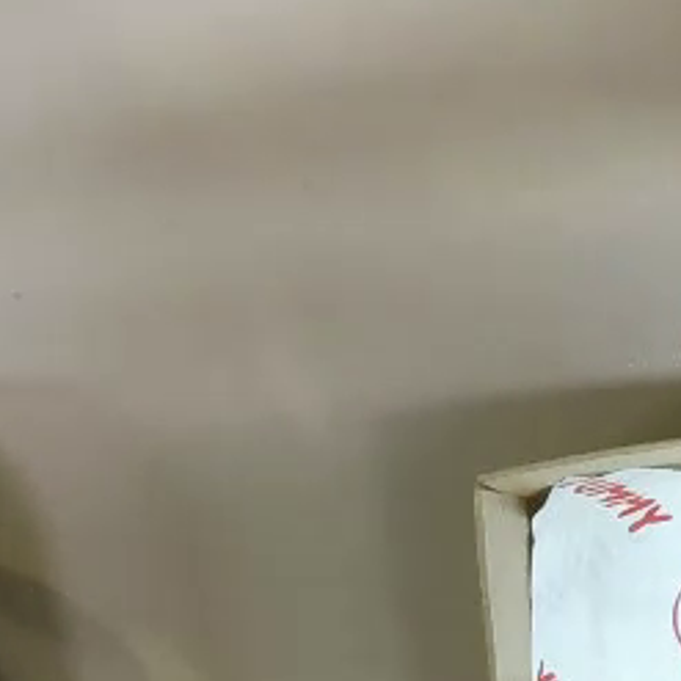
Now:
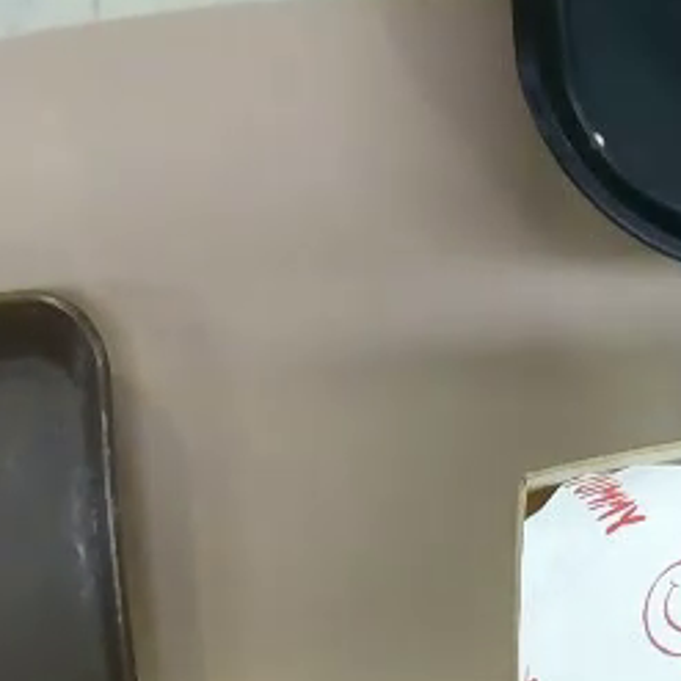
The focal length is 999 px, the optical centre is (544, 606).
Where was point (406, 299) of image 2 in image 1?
[620, 400]
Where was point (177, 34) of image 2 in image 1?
out of view
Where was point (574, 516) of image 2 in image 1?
moved
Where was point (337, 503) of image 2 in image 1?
out of view
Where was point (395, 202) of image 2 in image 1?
[589, 184]
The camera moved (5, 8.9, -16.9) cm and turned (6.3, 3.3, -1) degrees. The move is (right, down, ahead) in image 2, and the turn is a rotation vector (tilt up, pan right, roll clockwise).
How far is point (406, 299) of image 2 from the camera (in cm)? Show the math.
Match in image 1: (620, 400)
Lens distortion: too large to triangulate
Depth ≈ 32.8 cm
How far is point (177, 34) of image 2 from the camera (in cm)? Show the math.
Match in image 1: out of view, so can't triangulate
Depth ≈ 29.8 cm
